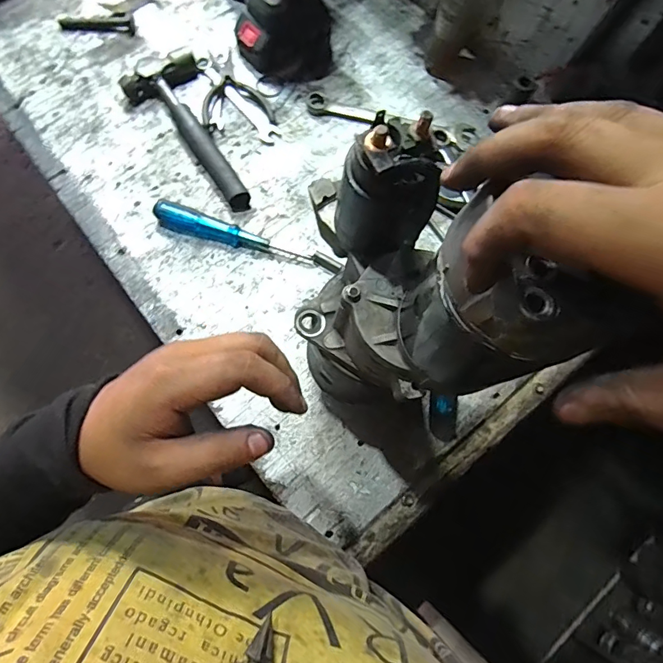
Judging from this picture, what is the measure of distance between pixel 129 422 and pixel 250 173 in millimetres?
428

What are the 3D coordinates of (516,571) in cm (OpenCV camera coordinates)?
(47.9, 62.5, 123.5)

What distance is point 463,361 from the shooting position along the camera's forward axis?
0.290m

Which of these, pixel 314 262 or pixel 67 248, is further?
pixel 67 248

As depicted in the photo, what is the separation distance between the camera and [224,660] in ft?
0.649

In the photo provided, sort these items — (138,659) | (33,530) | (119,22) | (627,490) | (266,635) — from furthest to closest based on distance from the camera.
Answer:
(627,490)
(119,22)
(33,530)
(266,635)
(138,659)

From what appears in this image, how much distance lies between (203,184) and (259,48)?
20.0cm

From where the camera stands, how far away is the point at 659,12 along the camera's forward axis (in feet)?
1.473

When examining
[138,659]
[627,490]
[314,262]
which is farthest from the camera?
[627,490]

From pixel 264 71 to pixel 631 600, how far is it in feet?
4.521

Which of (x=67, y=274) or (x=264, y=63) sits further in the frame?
(x=67, y=274)

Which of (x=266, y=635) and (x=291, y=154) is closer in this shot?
(x=266, y=635)

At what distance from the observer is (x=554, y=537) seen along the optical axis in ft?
4.133

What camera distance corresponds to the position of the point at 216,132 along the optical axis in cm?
56.0

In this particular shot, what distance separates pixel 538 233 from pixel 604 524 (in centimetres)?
138.5

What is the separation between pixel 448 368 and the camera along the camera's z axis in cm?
29.2

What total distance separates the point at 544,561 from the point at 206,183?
126.5cm

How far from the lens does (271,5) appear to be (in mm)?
539

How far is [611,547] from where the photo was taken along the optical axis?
3.976 feet

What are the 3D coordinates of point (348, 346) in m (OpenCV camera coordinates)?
(0.012, 0.011, 0.356)

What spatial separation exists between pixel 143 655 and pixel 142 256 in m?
0.421

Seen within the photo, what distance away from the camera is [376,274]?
1.017 ft

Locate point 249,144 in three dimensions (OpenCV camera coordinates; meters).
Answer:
(-0.109, -0.247, 0.564)
